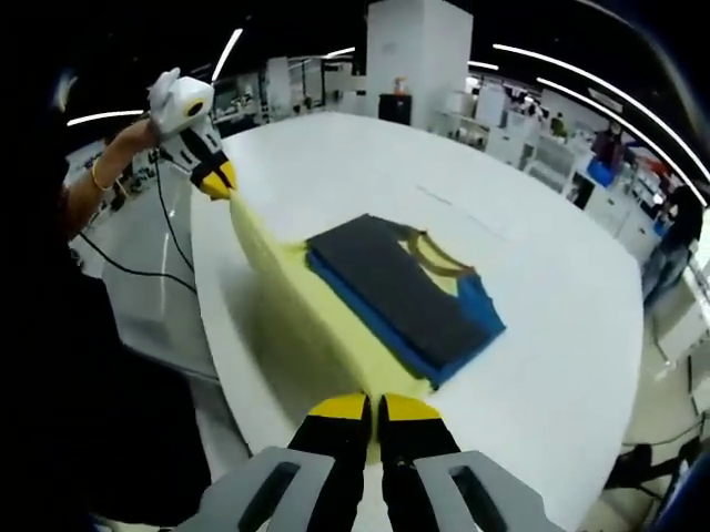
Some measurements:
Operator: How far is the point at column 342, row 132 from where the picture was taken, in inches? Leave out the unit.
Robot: 39.6
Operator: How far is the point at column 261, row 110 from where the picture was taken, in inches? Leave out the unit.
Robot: 148.4
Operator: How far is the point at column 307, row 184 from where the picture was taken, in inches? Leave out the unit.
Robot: 22.8
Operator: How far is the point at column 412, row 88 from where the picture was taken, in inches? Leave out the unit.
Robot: 79.5
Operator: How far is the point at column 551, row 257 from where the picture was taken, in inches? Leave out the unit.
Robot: 16.3
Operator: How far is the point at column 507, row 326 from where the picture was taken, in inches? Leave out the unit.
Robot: 12.0
